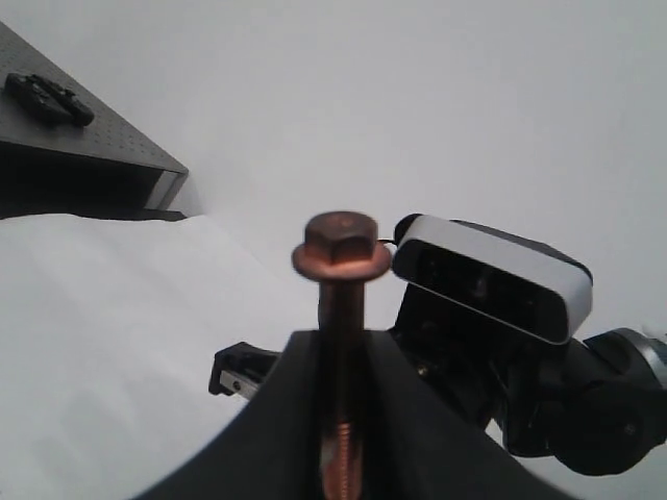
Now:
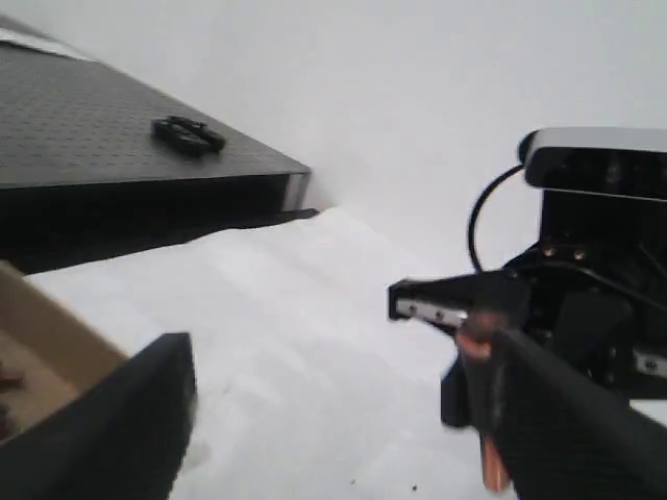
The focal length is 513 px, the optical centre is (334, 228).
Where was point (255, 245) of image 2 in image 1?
[94, 239]
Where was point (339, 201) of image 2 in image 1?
[210, 210]
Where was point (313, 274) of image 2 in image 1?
[158, 285]
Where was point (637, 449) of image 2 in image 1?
on the gripper
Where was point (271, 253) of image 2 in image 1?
[112, 253]
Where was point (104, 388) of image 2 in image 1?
on the gripper
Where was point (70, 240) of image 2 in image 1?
out of view
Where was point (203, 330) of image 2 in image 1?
out of view
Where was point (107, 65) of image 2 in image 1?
out of view
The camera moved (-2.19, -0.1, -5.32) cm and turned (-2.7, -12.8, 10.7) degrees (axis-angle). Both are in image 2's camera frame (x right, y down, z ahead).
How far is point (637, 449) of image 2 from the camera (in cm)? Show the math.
Match in image 1: it moves with the camera, so can't triangulate
Depth: about 7.0 cm
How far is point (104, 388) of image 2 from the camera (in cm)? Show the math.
Match in image 1: it moves with the camera, so can't triangulate
Depth: about 8.9 cm
